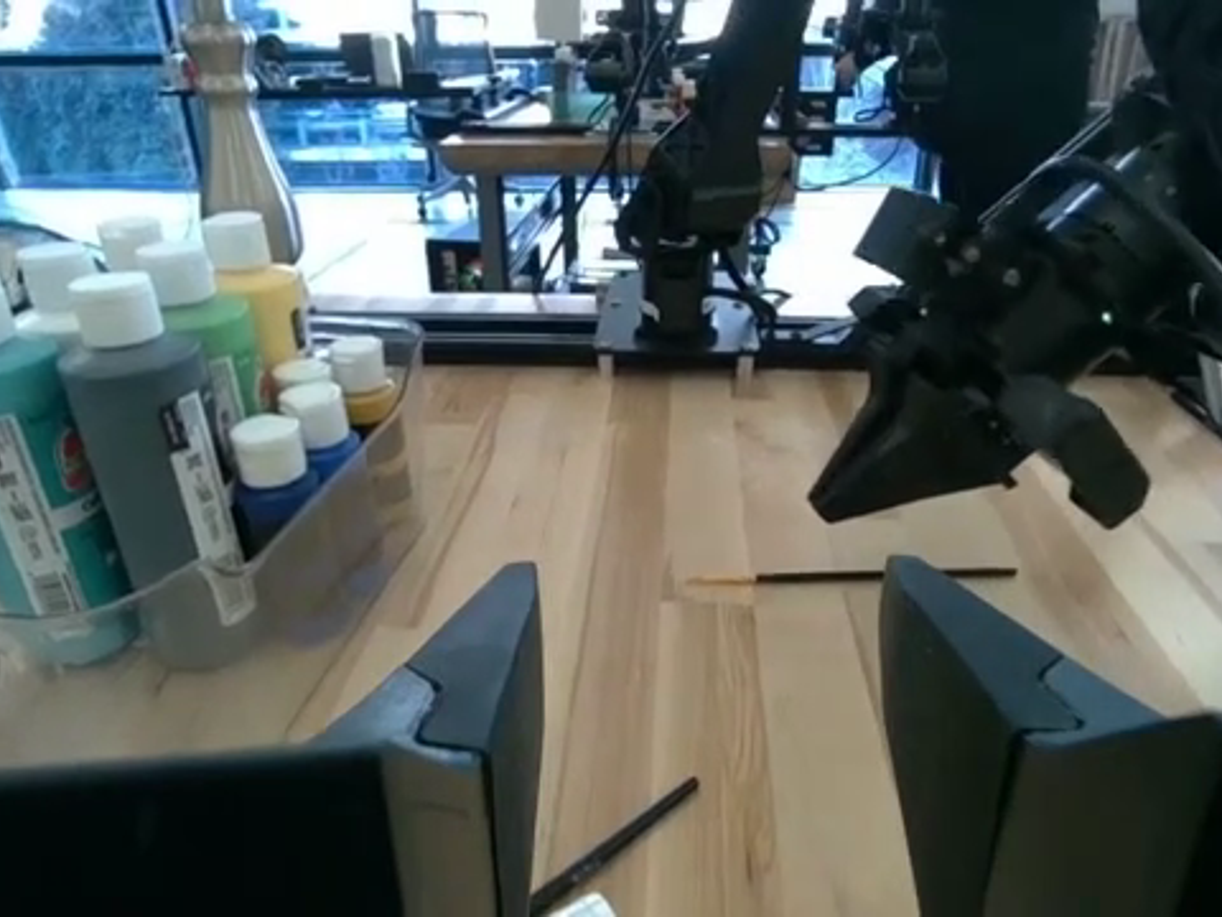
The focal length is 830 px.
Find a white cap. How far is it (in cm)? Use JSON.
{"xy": [115, 306], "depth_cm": 29.7}
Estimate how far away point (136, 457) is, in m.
0.309
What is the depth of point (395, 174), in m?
3.628
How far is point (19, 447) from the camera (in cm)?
30.8
